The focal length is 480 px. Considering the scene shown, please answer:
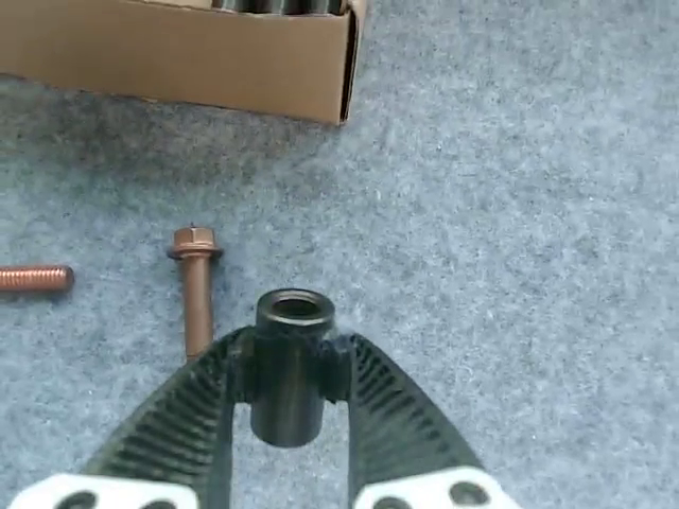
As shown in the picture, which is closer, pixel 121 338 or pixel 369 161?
pixel 121 338

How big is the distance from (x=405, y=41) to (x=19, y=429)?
214 millimetres

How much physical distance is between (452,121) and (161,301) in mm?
138

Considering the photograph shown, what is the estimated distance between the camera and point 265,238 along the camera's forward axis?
18.7cm

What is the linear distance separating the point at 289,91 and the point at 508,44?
10.5 centimetres

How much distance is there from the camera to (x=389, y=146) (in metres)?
0.199

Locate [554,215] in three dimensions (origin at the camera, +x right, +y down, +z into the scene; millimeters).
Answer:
(89, -13, 193)

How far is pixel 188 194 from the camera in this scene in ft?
0.629

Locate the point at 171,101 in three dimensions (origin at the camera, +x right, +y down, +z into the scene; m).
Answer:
(-0.067, -0.061, 0.201)

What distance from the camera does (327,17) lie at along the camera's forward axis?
0.141 m

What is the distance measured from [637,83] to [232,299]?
195mm

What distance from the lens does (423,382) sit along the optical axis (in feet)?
0.574

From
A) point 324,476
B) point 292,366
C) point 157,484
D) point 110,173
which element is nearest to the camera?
point 157,484

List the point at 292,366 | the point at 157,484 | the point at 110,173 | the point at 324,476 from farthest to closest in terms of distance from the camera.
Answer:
1. the point at 110,173
2. the point at 324,476
3. the point at 292,366
4. the point at 157,484

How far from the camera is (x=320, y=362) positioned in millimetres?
115

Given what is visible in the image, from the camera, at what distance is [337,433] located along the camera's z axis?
16.9 centimetres

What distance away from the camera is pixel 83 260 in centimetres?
18.4

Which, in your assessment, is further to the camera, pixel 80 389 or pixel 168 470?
pixel 80 389

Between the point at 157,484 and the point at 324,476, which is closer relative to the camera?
the point at 157,484

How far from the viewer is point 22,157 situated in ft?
0.640

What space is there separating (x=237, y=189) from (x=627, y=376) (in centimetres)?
16.3

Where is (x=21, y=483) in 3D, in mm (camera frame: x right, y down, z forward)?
(-105, 80, 162)

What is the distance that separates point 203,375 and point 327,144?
0.121m
